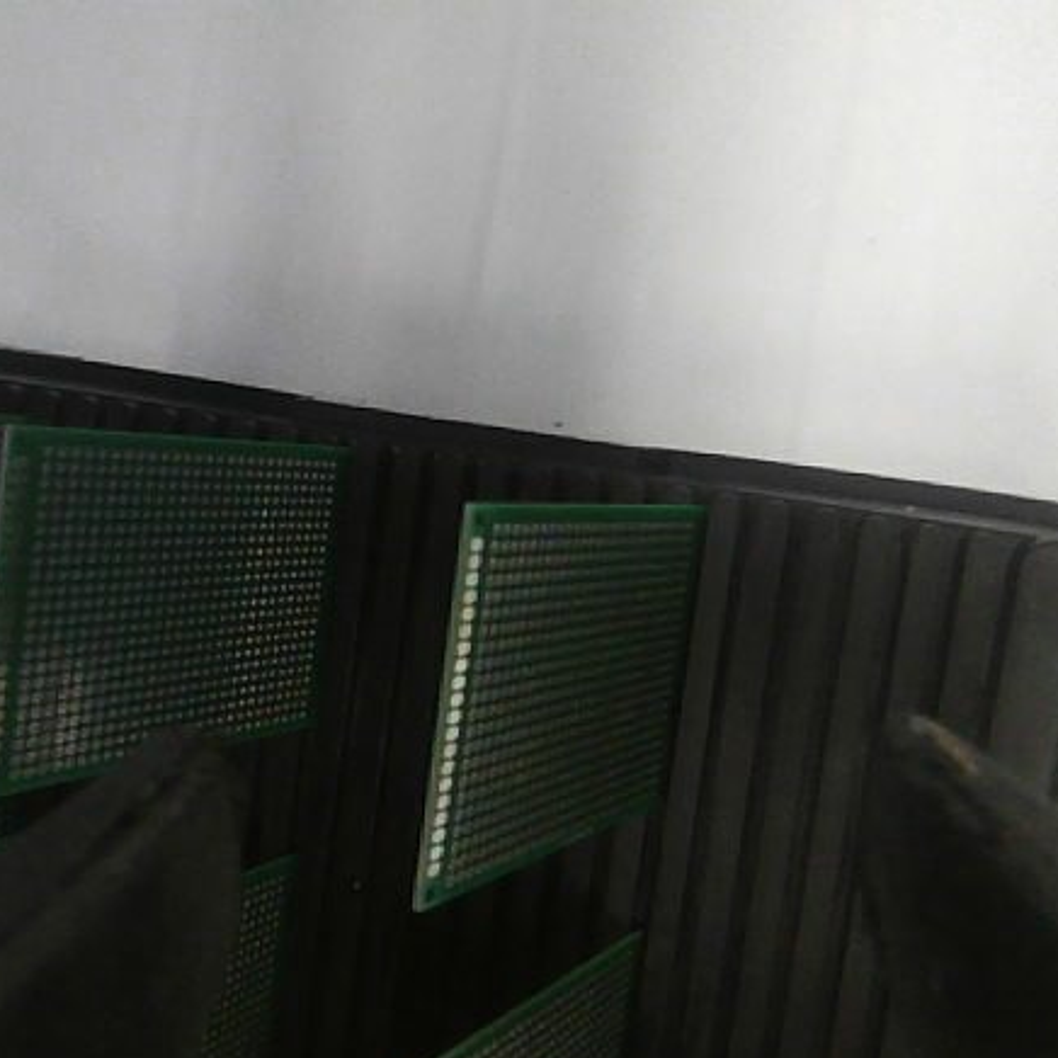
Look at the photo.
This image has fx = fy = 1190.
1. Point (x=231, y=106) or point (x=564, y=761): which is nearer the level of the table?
point (x=231, y=106)
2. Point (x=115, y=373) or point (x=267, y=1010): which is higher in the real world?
point (x=267, y=1010)
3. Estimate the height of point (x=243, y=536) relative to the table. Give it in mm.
56mm
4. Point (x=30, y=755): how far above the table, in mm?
91mm
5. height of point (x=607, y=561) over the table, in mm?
65mm
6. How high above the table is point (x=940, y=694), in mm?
33mm
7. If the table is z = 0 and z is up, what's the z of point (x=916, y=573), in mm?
35mm
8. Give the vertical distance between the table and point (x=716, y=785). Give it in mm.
29mm
